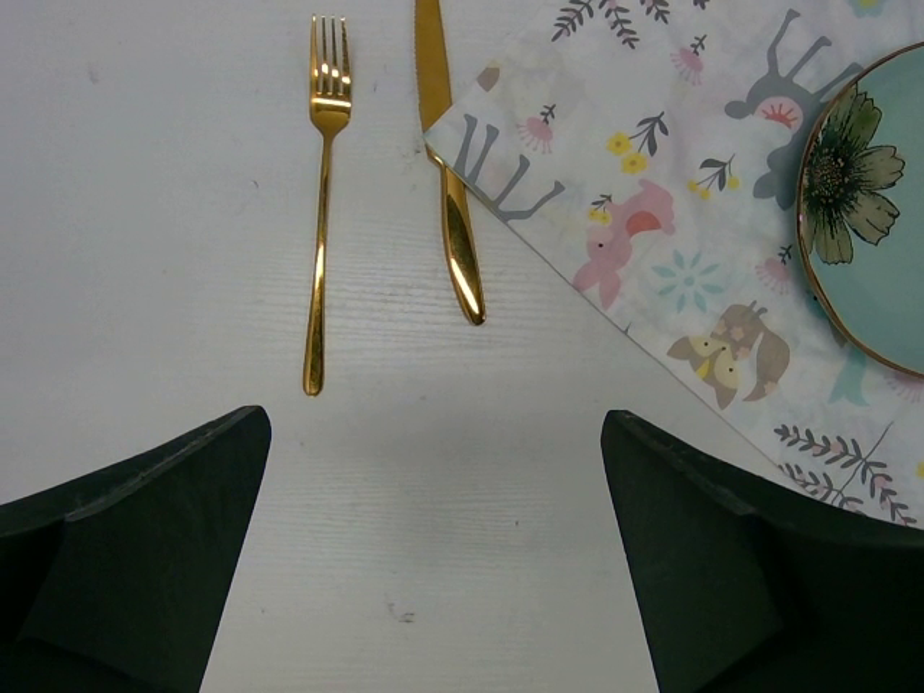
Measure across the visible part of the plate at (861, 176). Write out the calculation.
True span ≈ 15.4 cm
Edge pixels: (860, 75), (860, 347)
Span in pixels = 347 - 75 = 272 px
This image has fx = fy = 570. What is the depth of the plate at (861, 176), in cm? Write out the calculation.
Distance = focal length × true span / span in pixels = 570 × 15.4 / 272 = 32.3 cm
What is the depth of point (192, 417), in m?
0.323
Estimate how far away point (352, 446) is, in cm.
32.6
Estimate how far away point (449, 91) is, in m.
0.326
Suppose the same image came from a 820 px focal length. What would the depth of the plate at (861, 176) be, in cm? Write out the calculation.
Distance = focal length × true span / span in pixels = 820 × 15.4 / 272 = 46.4 cm
